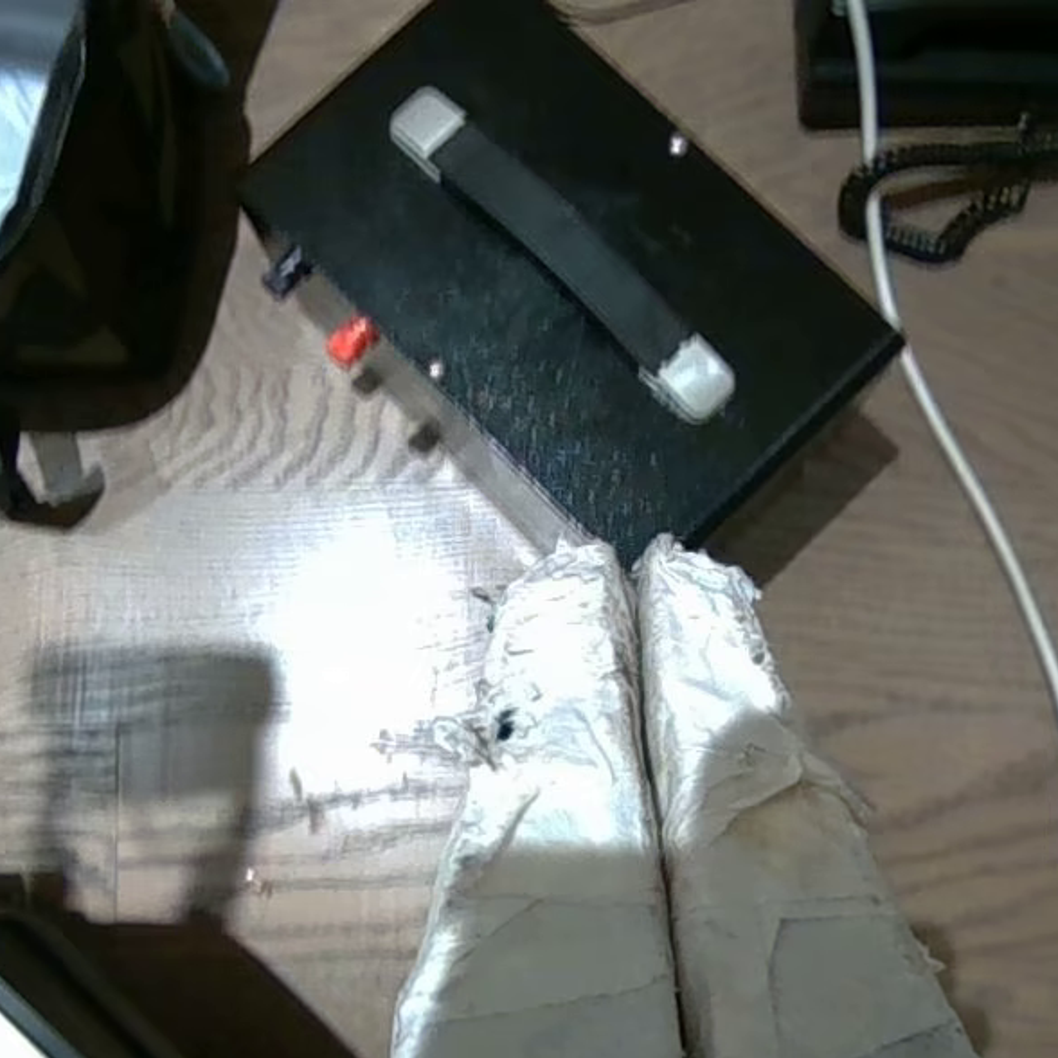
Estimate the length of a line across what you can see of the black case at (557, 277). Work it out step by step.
True size: about 27.1 cm
Endpoints: (352, 72), (763, 483)
Size in pixels = sqrt((763 - 352)^2 + (483 - 72)^2) = 581 px
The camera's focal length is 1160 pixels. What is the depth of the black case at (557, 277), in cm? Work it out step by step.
Depth = focal length * true size / size in pixels = 1160 * 27.1 / 581 = 54.1 cm
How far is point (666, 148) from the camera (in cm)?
52.2
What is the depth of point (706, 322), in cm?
50.8
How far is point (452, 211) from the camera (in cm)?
52.2
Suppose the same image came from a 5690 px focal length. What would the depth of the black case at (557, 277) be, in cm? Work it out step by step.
Depth = focal length * true size / size in pixels = 5690 * 27.1 / 581 = 265.4 cm
